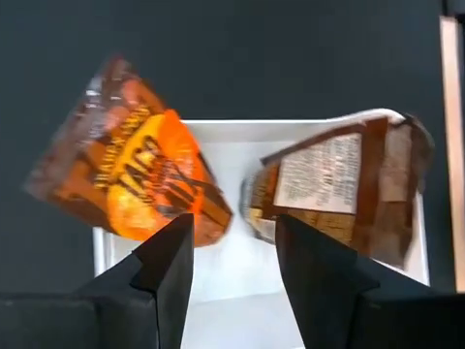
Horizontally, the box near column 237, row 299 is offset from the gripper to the right.
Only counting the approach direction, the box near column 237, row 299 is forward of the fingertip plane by 10.5 centimeters.
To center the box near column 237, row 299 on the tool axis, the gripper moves 1.5 centimeters right and 12.0 centimeters down.
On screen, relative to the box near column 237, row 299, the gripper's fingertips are higher.
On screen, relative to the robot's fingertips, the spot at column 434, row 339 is lower.
